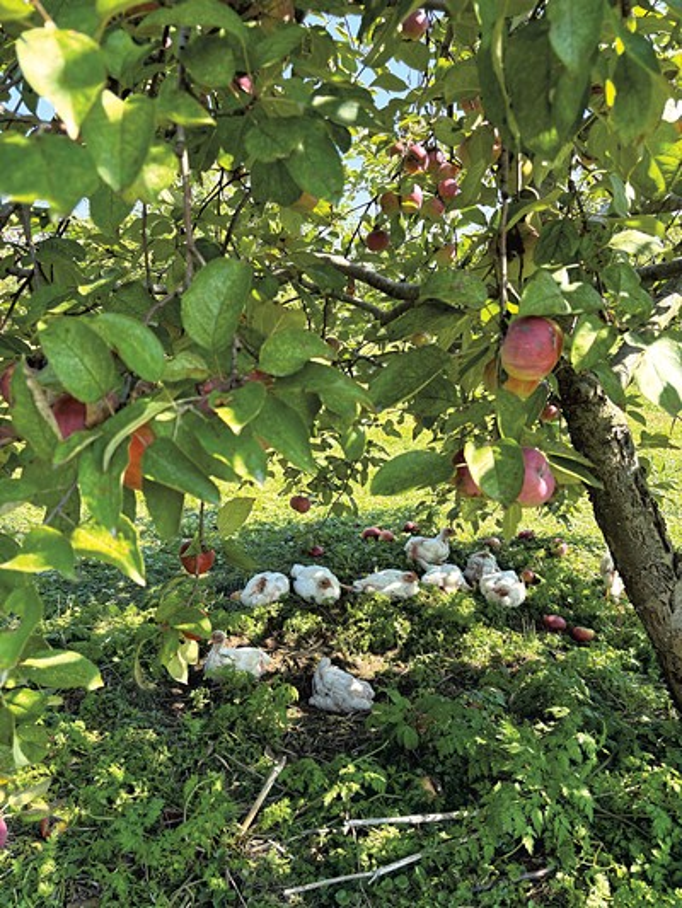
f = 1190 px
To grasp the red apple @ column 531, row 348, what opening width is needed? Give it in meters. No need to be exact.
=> 0.07 m
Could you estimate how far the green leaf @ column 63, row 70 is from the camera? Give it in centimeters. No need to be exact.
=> 97 cm
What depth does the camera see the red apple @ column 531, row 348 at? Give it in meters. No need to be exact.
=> 1.22 m
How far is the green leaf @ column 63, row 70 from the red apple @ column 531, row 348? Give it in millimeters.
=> 533 mm
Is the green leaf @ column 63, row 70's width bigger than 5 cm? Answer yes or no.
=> yes
